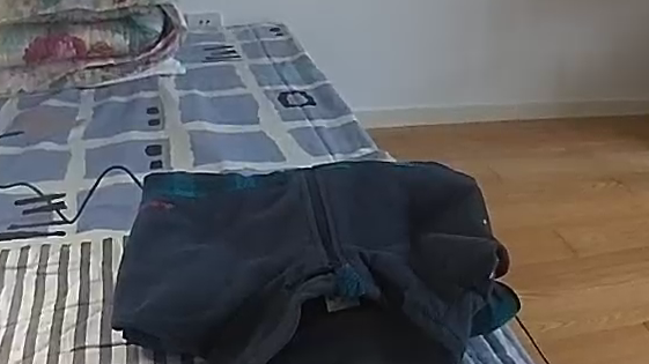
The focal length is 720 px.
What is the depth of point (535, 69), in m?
2.09
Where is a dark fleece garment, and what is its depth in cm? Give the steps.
Location: (319, 282)
Endpoints: (113, 297), (502, 273)
Apparent size = √((502 - 113)² + (297 - 273)²) = 390 px
Physical size ≈ 30.4 cm
Depth = focal length × physical size / apparent size = 720 × 30.4 / 390 = 56.1 cm
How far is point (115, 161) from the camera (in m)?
0.96
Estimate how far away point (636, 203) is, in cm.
153.1
